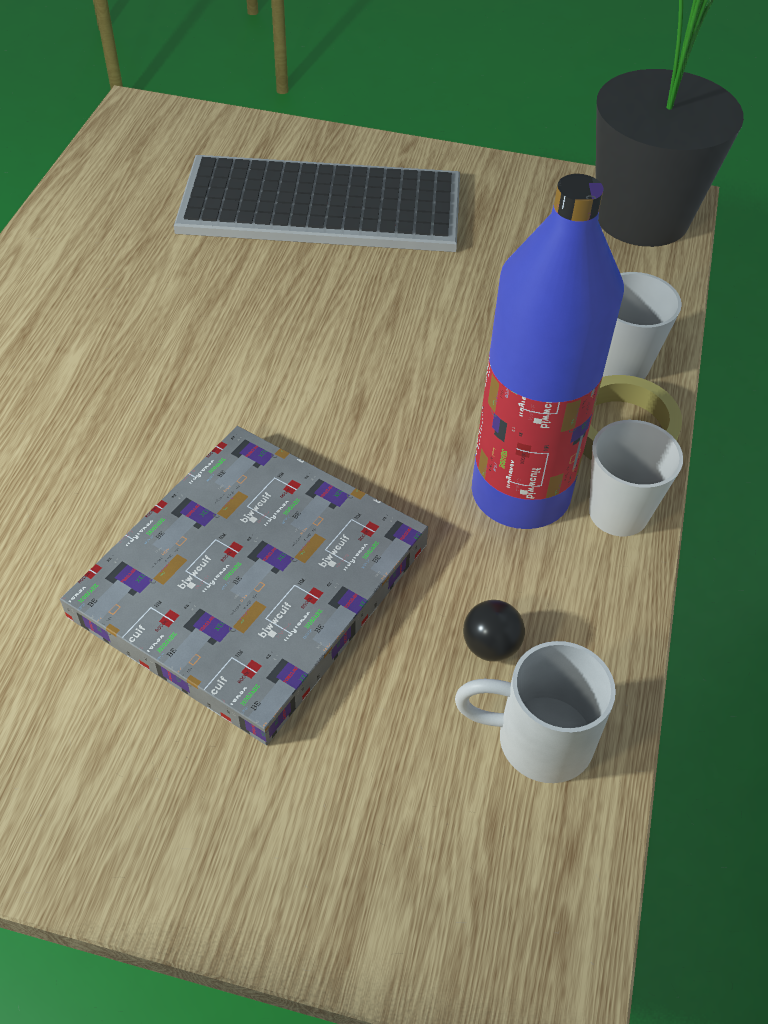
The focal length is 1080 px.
* **the mug @ (555,699) z-depth:** 0.82m
* **depth of the bottle @ (546,361):** 0.77m
* **depth to the ball @ (493,630):** 0.81m
* **depth at the cup @ (631,463):** 0.93m
